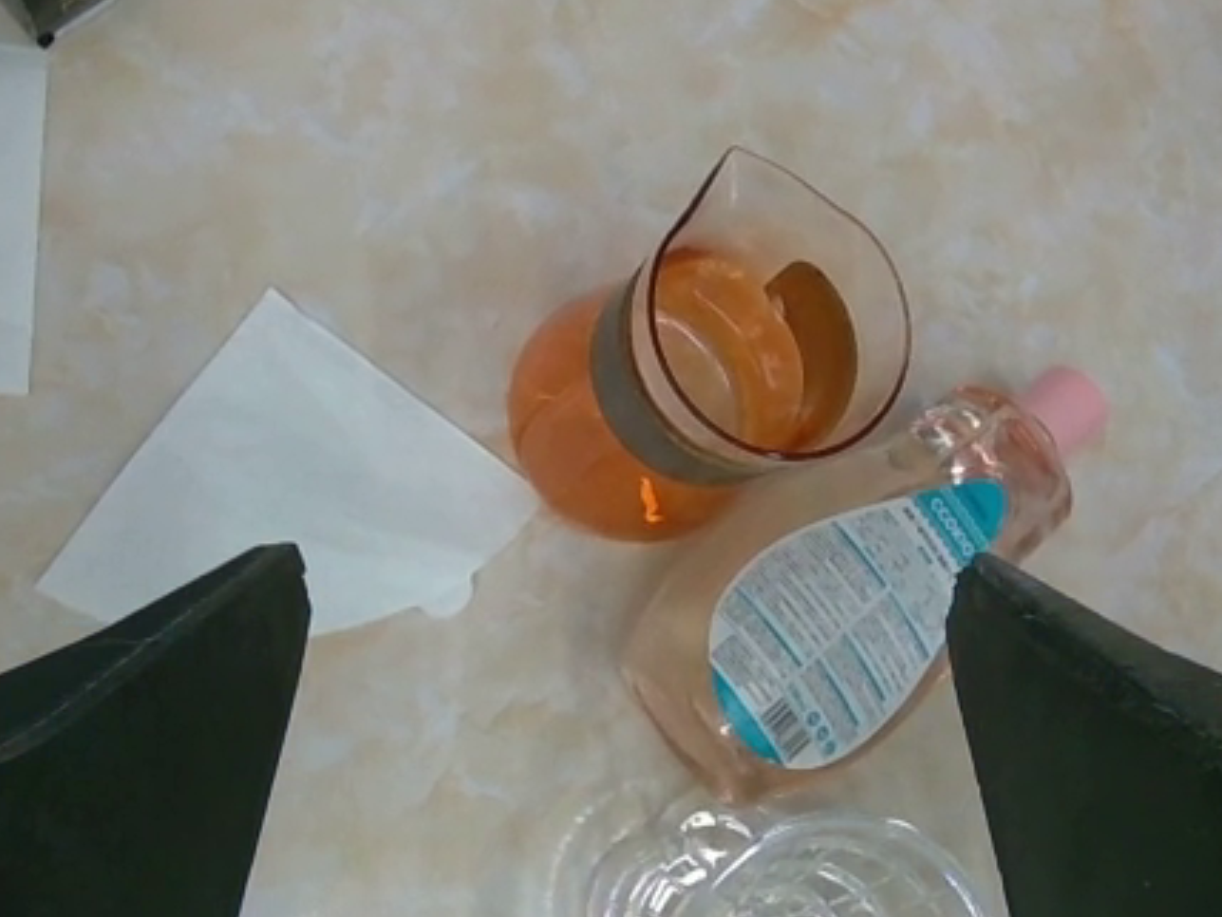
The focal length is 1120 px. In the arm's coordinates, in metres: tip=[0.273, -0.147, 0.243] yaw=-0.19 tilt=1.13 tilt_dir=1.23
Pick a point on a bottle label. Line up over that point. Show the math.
Bottle label: pixel (830, 625)
Where the gripper would land: (409, 656)
Gap right in the picture ~ 0.124 m
Gap up in the picture ~ 0.010 m
Picture right, in the arm's axes = (cos(yaw), sin(yaw)) = (cos(-0.19), sin(-0.19)) = (0.982, -0.189)
Picture up, in the arm's axes = (-sin(yaw), cos(yaw)) = (0.189, 0.982)
Move = gap right * picture right + gap up * picture up = 0.124 * (0.982, -0.189) + 0.010 * (0.189, 0.982) = (0.124, -0.014) m
Goal = tip + move = (0.273, -0.147) + (0.124, -0.014) = (0.397, -0.161) m
Distance to move = sqrt(0.124**2 + (-0.014)**2) = 0.125 m
Lined up before moving (within 0.02 m)? 0.125 >= 0.02, so no
